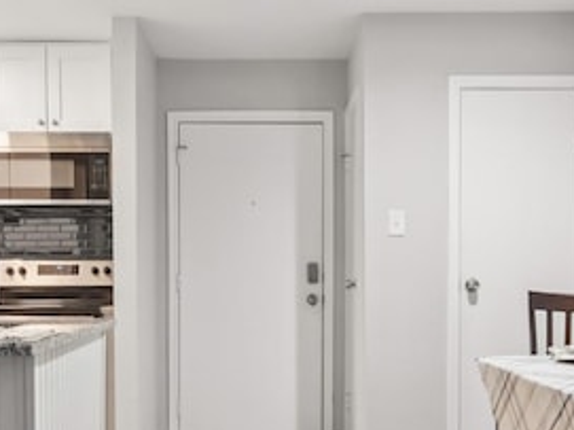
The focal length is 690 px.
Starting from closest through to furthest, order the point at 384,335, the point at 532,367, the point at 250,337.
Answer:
the point at 532,367 < the point at 384,335 < the point at 250,337

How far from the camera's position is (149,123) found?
12.9 ft

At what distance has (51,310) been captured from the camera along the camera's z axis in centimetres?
373

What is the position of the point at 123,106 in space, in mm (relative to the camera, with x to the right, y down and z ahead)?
(-834, -541, 3561)

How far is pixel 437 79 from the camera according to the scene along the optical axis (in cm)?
359

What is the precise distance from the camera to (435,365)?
3.47 m

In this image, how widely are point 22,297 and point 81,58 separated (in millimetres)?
1399

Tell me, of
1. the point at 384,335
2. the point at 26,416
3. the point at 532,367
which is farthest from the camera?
the point at 384,335

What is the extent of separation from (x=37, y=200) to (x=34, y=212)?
497mm

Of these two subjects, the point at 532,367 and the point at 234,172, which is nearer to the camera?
the point at 532,367

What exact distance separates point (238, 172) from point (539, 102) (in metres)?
1.71

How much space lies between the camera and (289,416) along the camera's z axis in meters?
4.14

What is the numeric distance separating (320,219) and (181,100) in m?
1.12

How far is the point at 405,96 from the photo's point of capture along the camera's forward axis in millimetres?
3566

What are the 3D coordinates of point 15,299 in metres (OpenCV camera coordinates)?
(-1.54, 0.49, 3.85)

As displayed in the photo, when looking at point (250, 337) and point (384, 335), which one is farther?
point (250, 337)

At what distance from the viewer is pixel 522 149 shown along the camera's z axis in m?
3.60

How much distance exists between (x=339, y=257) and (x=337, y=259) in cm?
2

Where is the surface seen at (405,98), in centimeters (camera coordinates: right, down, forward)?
(59, -57, 357)

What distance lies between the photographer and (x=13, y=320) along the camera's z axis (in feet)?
11.1

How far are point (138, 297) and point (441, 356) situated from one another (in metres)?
1.57

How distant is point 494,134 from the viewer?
3597 millimetres
